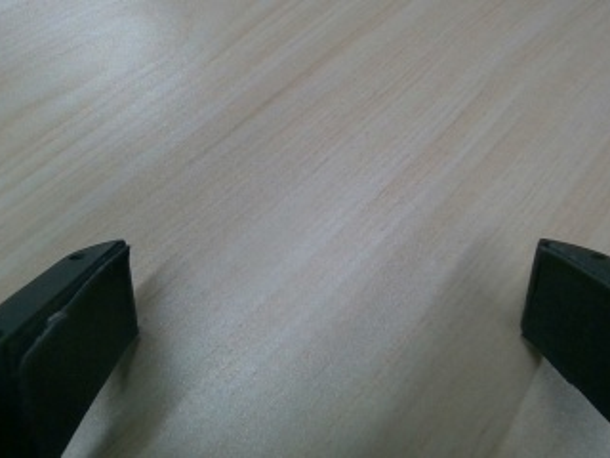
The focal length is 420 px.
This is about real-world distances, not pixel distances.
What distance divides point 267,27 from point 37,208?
10.0 cm

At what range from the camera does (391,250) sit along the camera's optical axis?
4.55 inches

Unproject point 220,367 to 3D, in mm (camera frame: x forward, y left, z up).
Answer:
(99, 21, -33)

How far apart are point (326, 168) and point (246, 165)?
0.95 inches

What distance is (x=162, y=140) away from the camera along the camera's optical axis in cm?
12.7

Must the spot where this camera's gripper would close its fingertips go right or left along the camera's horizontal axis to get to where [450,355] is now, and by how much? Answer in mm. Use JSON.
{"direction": "right", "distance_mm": 31}

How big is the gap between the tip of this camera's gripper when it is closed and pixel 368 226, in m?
0.016

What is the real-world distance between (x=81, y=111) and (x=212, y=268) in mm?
71

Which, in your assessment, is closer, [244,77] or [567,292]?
[567,292]

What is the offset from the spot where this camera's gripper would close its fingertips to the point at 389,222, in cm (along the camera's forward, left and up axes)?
(0.5, -1.9, 0.9)

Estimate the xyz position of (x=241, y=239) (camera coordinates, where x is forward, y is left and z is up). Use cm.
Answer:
(11.4, 1.8, -0.3)

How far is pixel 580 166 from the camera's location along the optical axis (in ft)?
0.423

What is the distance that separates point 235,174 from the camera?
4.85 inches

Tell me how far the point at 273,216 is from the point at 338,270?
2.4 cm

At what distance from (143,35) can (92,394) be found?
12.6 centimetres

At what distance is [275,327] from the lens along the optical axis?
10.4cm

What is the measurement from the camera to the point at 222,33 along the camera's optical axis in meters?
0.149

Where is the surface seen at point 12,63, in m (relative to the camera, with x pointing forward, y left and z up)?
(0.138, 0.101, 0.057)

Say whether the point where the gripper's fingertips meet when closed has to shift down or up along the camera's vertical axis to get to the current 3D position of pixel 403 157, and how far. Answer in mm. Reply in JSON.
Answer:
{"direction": "up", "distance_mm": 30}

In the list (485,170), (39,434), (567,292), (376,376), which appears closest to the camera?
(39,434)

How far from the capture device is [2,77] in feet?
0.443

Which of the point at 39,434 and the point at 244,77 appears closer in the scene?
the point at 39,434

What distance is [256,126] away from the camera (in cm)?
13.1

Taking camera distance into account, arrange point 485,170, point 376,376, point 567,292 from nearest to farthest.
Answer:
point 567,292, point 376,376, point 485,170

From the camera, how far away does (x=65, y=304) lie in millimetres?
64

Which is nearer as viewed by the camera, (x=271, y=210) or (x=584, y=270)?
(x=584, y=270)

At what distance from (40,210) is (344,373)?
0.094 meters
